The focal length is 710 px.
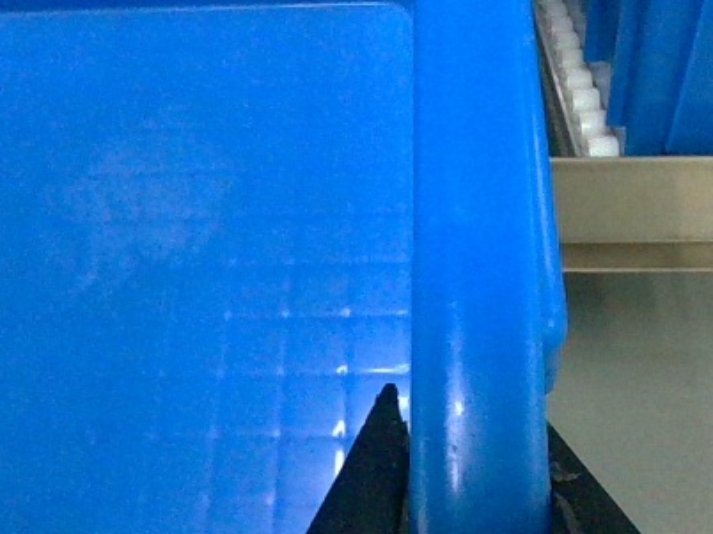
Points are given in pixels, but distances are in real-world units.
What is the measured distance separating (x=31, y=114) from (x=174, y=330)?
123mm

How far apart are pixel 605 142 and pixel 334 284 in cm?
29.6

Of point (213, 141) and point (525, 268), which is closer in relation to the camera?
point (525, 268)

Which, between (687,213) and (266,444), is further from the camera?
(687,213)

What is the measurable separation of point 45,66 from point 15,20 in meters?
0.033

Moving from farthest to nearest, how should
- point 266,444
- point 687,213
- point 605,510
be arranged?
point 687,213
point 266,444
point 605,510

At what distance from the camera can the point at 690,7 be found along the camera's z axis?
1.242 ft

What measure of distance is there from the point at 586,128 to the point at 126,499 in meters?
0.393

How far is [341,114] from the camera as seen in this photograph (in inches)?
11.47

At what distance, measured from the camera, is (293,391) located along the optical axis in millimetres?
244

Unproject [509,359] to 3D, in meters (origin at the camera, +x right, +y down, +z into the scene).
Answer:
(0.018, 0.011, 0.082)

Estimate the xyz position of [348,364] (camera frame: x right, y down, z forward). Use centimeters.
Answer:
(-0.2, 3.3, 24.6)

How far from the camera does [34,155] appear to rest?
0.978 feet

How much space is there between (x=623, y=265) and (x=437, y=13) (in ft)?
1.488

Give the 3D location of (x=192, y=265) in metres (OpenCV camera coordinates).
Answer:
(-0.061, -0.001, 0.271)

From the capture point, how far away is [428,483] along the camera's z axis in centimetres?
7.7

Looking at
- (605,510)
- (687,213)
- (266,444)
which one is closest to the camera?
(605,510)

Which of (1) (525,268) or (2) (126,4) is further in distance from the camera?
(2) (126,4)

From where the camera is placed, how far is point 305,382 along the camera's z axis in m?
0.245

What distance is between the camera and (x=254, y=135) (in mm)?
291

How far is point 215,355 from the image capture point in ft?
0.832

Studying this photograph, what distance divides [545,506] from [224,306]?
7.77 inches

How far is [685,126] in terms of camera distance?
43.1cm
